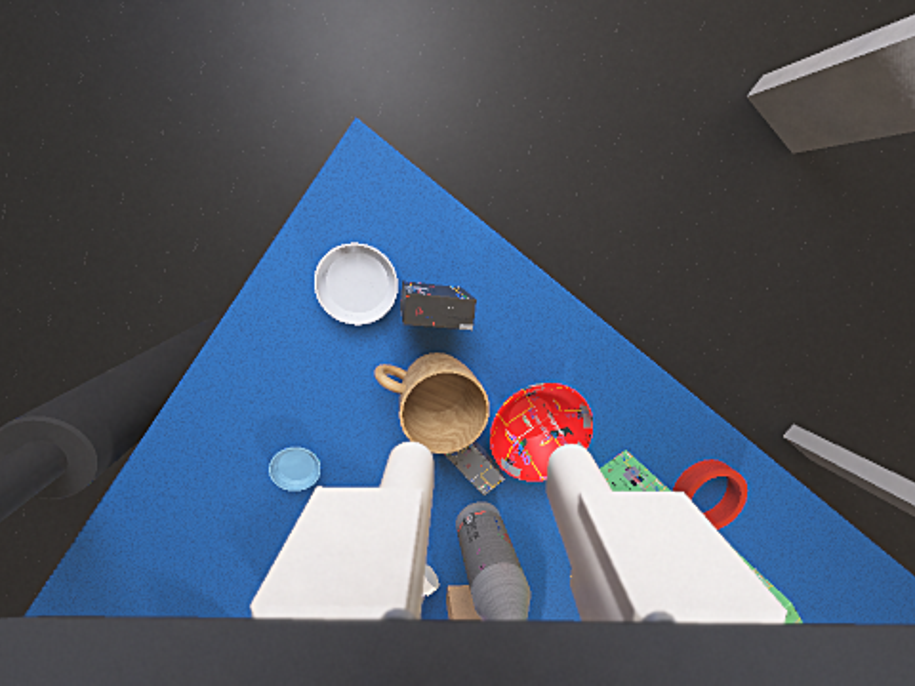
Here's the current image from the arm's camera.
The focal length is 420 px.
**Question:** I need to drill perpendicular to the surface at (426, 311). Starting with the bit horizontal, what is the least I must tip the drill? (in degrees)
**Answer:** 90

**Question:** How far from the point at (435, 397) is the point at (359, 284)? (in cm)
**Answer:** 14.9

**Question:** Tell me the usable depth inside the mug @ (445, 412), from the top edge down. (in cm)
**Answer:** 7.5

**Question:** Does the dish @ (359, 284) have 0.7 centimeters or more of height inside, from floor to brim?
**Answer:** Yes.

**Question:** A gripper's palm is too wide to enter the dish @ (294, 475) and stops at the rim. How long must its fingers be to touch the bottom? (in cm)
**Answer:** 0.9

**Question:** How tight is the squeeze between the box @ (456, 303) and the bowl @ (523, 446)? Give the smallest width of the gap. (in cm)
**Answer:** 9.7

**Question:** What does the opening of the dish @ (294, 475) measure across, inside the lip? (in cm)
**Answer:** 5.0

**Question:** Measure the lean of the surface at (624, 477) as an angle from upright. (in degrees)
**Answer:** 0

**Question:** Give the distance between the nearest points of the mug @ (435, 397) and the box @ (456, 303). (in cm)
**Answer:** 4.0

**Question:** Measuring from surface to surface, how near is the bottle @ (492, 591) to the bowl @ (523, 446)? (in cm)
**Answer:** 6.4

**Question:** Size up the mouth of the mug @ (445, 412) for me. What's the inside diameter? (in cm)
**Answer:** 8.1

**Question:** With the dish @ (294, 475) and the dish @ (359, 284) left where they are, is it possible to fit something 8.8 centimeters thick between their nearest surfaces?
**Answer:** Yes.

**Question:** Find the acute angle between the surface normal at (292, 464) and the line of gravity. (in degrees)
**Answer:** 1

